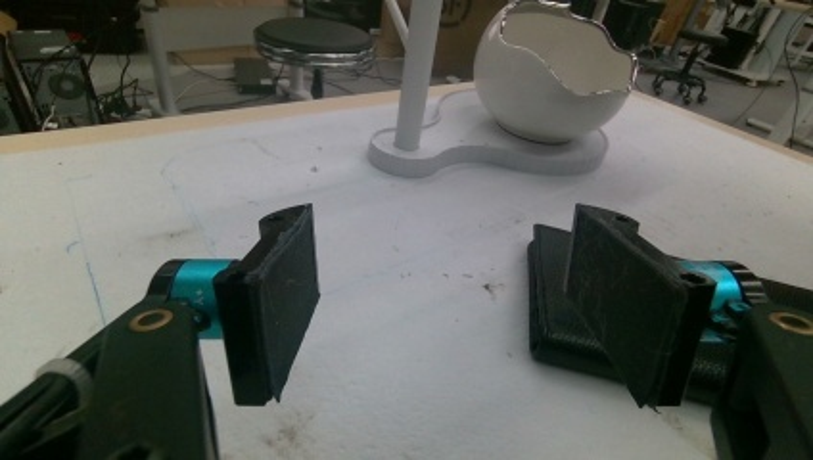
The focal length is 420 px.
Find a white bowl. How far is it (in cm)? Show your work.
Location: (551, 89)
Endpoints: (484, 35), (613, 114)
Apparent size = √((613 - 484)² + (114 - 35)²) = 151 px
Real size ≈ 12.5 cm
Distance = focal length × real size / apparent size = 420 × 12.5 / 151 = 34.8 cm
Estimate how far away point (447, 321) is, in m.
0.209
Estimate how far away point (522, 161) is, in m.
0.350
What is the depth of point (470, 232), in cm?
27.3
